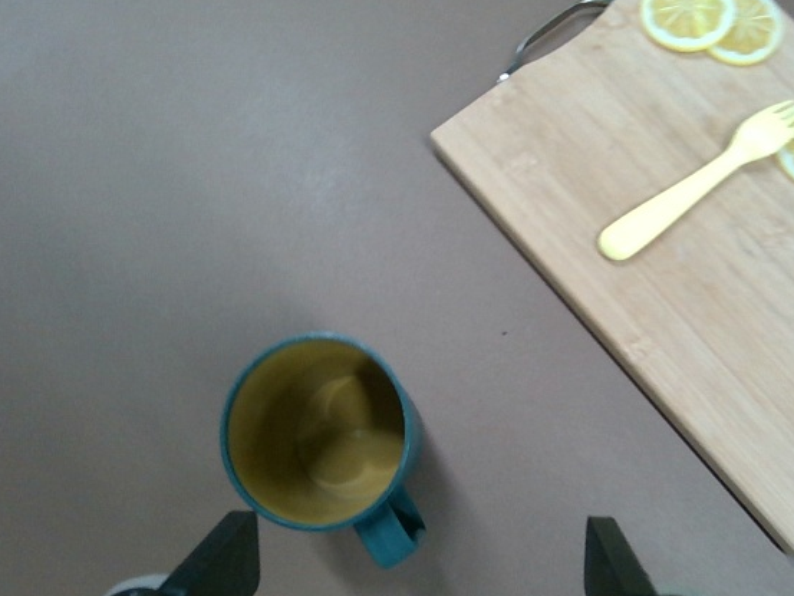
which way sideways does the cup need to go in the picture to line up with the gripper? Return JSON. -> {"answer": "right"}
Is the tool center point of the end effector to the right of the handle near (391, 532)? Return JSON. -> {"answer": true}
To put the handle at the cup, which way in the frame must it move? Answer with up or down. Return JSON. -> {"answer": "up"}
